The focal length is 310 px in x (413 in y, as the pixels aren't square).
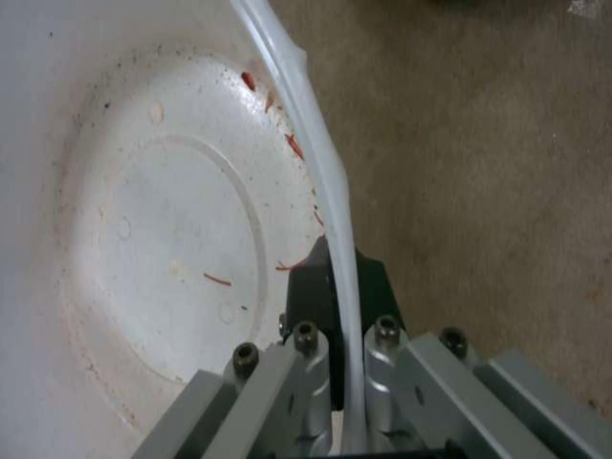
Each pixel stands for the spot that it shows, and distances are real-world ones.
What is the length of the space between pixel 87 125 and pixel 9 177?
47mm

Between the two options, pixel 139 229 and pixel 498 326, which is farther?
pixel 498 326

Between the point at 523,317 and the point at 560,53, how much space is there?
399 mm

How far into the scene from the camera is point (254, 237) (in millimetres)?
179

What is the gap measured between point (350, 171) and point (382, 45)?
0.712 ft

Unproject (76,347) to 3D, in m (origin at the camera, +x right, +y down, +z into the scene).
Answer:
(-0.151, 0.058, 0.201)

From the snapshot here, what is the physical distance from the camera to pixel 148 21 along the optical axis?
159 millimetres

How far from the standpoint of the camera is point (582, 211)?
0.60m

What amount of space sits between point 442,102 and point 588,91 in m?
0.24

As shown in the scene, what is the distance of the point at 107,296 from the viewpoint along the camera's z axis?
0.20 meters

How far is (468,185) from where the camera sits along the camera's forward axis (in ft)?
2.14

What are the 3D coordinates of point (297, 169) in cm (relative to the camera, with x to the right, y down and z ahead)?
(-0.5, -2.4, 16.6)

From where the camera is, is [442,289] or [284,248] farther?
[442,289]

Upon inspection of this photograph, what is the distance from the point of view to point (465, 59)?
616mm

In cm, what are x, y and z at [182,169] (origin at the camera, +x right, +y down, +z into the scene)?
(-7.4, -2.7, 18.4)

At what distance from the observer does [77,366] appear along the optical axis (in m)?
0.20

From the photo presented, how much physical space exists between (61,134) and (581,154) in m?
0.77

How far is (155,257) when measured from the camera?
0.20 meters

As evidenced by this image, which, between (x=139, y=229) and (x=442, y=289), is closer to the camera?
(x=139, y=229)

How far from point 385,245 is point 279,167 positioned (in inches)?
24.19

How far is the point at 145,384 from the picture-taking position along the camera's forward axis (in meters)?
0.20
